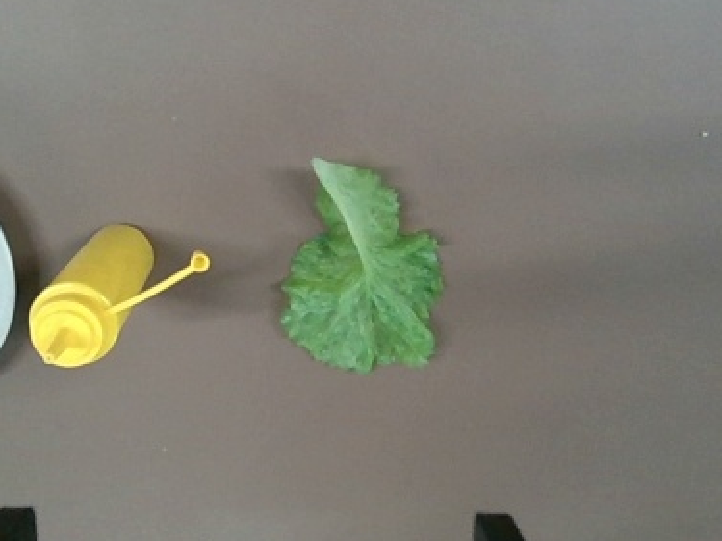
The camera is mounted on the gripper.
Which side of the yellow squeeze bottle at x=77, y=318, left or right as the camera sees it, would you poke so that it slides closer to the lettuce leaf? Left
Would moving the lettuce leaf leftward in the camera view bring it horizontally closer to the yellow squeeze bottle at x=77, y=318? Yes
